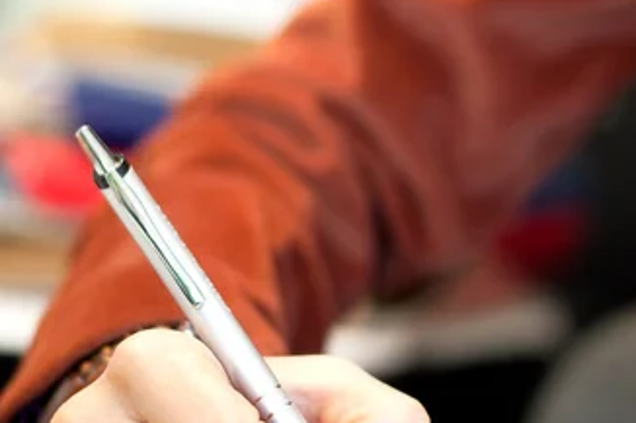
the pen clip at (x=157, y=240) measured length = 0.04 meters
